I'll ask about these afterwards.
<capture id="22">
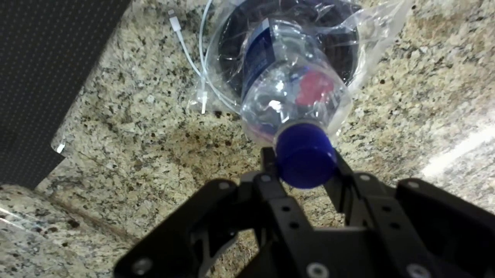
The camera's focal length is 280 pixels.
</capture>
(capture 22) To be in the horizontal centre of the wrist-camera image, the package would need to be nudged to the left.
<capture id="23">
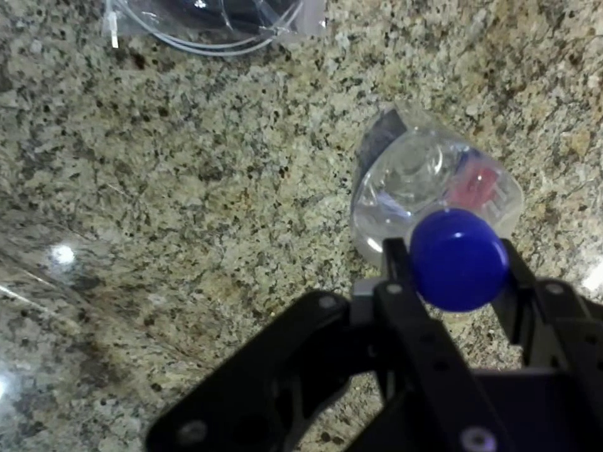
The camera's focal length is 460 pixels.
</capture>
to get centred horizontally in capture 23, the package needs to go right.
